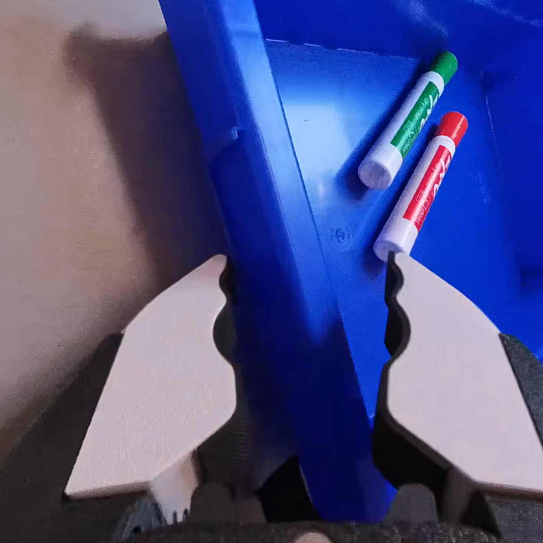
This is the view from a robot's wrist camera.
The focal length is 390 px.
Query: Now determine: the spot at pixel (x=187, y=28) or the spot at pixel (x=399, y=353), which is farther from the camera?
Result: spot at pixel (x=187, y=28)
Query: How far apart, point to point, are the spot at pixel (x=242, y=437) and the spot at pixel (x=129, y=494)? In cm, please. Digits only.
Result: 2.3
Query: How far into the scene is the spot at pixel (x=129, y=494), counting from the camera? In cm, please. Digits only.
Result: 6.2
Query: Estimate the distance from the camera to the spot at pixel (x=510, y=134). In cm, please. Digits only.
Result: 29.7
